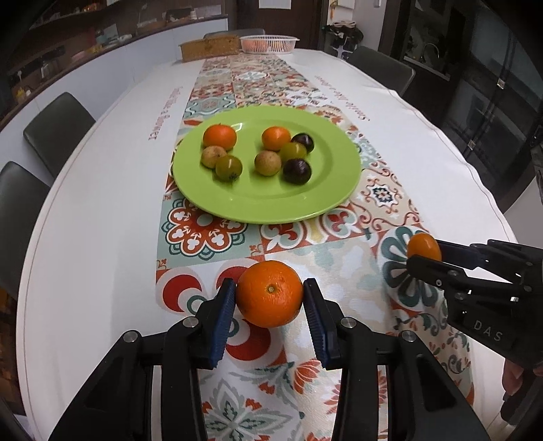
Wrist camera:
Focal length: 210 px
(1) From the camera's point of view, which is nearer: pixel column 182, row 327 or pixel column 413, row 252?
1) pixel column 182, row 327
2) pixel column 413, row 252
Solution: 1) pixel column 182, row 327
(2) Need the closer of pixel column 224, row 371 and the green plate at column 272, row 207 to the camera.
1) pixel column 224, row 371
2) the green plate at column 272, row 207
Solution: 1) pixel column 224, row 371
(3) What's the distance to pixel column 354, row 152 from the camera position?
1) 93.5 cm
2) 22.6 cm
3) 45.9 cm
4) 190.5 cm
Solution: 2) 22.6 cm
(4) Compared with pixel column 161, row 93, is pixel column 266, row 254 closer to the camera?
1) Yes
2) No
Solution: 1) Yes
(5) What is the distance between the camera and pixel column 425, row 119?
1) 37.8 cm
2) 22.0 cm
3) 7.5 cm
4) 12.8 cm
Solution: 1) 37.8 cm
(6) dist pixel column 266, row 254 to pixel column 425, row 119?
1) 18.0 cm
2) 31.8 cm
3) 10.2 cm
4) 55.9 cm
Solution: 4) 55.9 cm
